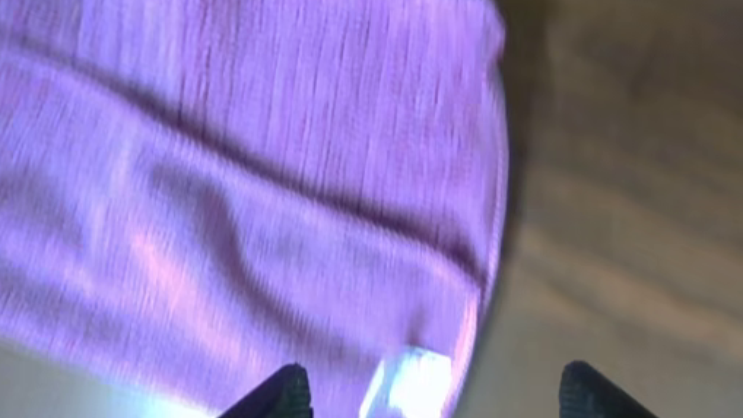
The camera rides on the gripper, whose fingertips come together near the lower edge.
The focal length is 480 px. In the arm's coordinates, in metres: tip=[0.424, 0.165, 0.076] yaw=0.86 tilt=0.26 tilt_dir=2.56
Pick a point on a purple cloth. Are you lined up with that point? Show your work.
Purple cloth: pixel (237, 145)
Where the gripper would land: (437, 285)
Gap right in the picture ≈ -0.071 m
Gap up in the picture ≈ 0.049 m
Picture right, in the arm's axes = (cos(yaw), sin(yaw)) = (cos(0.86), sin(0.86)) = (0.652, 0.758)
Picture up, in the arm's axes = (-sin(yaw), cos(yaw)) = (-0.758, 0.652)
Move = gap right × picture right + gap up × picture up = -0.071 × (0.652, 0.758) + 0.049 × (-0.758, 0.652) = (-0.083, -0.022) m
Goal = tip + move = (0.424, 0.165) + (-0.083, -0.022) = (0.341, 0.143) m
Distance to move = √((-0.083)² + (-0.022)²) = 0.086 m
Lined up (within 0.02 m)? 0.086 ≥ 0.02, so no
